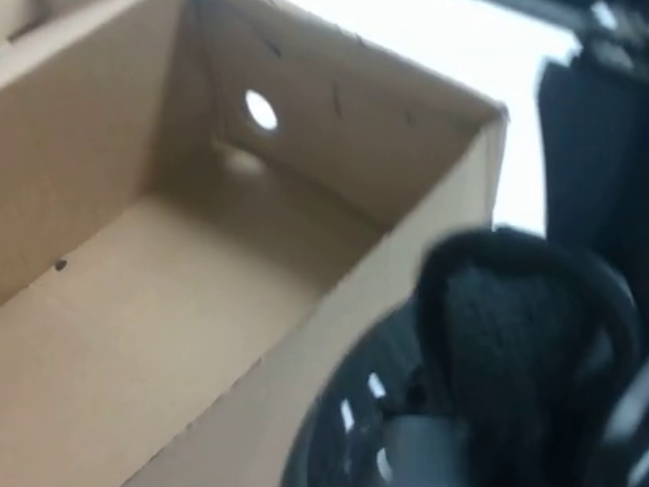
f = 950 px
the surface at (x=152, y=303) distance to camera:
540 millimeters
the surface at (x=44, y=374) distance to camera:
511 millimeters
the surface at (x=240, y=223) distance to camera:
579 millimeters
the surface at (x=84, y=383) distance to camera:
505 millimeters
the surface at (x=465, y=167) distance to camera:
445 millimeters
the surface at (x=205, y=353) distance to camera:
515 millimeters
